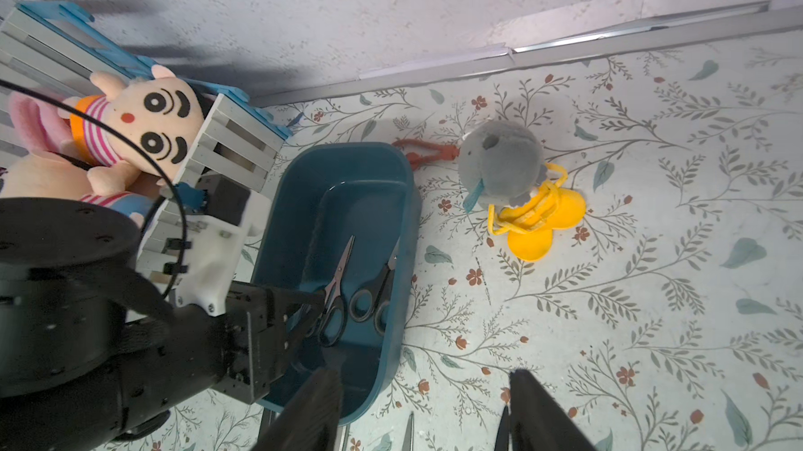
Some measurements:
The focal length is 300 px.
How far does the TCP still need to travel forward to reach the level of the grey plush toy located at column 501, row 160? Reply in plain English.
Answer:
To be level with the grey plush toy located at column 501, row 160, the gripper must still advance 18.8 centimetres.
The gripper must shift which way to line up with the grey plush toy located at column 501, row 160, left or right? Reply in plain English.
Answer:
Relative to the gripper, the grey plush toy located at column 501, row 160 is on the right.
